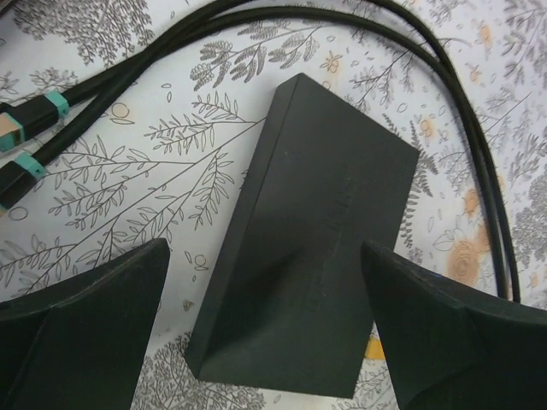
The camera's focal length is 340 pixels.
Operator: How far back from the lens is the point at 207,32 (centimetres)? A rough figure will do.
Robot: Roughly 17cm
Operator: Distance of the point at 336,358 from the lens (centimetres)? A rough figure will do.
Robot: Roughly 19cm
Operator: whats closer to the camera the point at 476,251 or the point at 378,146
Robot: The point at 378,146
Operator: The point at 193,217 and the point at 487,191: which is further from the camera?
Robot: The point at 487,191
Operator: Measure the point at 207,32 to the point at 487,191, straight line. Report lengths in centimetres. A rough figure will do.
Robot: Roughly 26cm
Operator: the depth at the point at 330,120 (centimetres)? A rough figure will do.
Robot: Roughly 18cm
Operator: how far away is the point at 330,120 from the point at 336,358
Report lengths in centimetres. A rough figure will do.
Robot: Roughly 13cm
